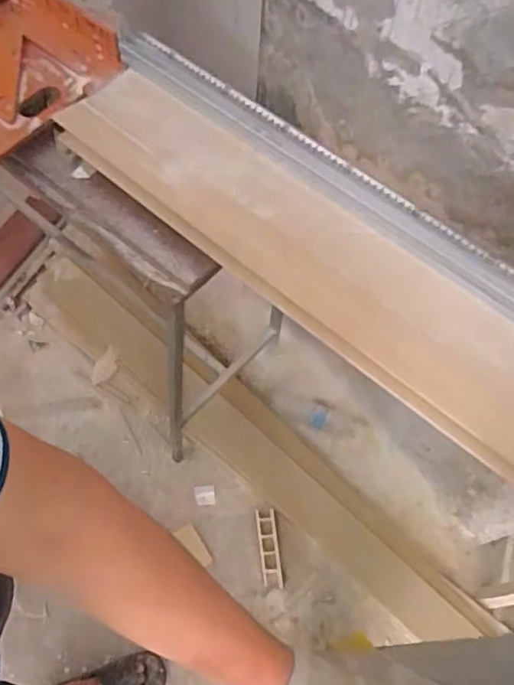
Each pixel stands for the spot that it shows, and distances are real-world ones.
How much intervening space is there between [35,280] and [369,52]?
3.549 ft

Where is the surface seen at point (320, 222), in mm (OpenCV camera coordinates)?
(73, -138, 757)

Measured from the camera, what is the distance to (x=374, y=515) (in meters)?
1.351

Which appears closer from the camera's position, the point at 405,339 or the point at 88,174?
the point at 405,339

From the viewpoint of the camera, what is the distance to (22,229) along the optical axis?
1.632 meters

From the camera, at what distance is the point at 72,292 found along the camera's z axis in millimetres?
1547

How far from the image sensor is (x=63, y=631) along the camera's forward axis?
1212 mm

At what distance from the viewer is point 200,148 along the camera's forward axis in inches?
31.66

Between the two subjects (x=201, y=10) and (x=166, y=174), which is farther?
(x=201, y=10)

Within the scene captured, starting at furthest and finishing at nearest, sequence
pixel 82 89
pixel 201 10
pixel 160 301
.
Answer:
pixel 160 301 → pixel 201 10 → pixel 82 89

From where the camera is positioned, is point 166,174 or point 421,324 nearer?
point 421,324

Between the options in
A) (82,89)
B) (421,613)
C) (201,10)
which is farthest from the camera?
(421,613)

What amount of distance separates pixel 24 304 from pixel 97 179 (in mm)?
788

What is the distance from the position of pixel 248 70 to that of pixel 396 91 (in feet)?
1.001

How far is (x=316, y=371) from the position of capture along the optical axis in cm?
141.4

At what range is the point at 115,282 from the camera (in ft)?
4.888

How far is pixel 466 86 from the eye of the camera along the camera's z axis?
733 millimetres

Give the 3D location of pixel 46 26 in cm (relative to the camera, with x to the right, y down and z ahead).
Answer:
(-31.7, -45.7, 92.5)

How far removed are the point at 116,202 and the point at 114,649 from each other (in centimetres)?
91.7

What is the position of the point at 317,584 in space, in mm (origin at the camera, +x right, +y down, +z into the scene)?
(134, 555, 1299)

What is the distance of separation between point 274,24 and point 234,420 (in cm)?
84.2

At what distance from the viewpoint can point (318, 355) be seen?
1412 millimetres

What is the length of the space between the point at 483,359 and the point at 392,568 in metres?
0.795
